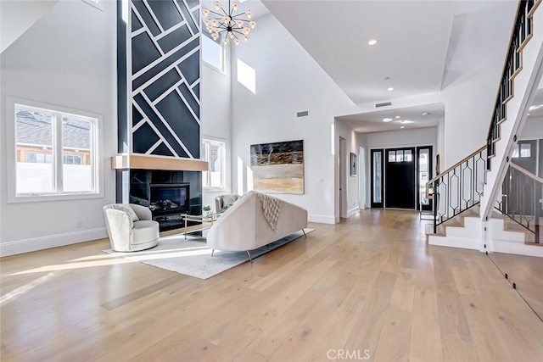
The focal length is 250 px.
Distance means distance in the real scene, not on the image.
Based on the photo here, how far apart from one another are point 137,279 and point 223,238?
110 centimetres

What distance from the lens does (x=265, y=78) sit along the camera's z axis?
24.7ft

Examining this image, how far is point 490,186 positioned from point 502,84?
1.37 metres

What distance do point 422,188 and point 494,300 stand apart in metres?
6.93

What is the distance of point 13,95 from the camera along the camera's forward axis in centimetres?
394

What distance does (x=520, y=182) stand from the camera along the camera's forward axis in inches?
107

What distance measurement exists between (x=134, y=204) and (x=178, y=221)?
1.35m

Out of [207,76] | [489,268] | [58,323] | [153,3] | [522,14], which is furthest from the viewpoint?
[207,76]

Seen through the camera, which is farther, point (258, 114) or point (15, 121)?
point (258, 114)

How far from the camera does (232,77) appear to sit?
8.24 meters

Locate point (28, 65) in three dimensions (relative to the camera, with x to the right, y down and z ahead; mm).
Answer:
(-3895, -1849, 4082)

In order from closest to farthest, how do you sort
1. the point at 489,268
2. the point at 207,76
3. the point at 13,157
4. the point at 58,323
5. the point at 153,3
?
1. the point at 58,323
2. the point at 489,268
3. the point at 13,157
4. the point at 153,3
5. the point at 207,76

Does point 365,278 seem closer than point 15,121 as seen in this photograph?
Yes

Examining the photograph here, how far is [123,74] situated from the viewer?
506cm

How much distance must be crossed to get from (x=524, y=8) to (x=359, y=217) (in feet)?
18.6

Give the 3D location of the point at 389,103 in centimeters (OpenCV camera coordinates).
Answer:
(269, -176, 580)

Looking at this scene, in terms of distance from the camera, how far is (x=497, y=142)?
334 cm

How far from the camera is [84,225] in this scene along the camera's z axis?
4.79 metres

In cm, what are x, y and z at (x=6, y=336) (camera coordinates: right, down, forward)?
(-195, 114, 188)

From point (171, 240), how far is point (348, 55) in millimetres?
4385

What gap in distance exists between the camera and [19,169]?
13.3 feet

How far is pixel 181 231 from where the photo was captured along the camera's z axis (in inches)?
225

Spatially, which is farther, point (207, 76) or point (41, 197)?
point (207, 76)
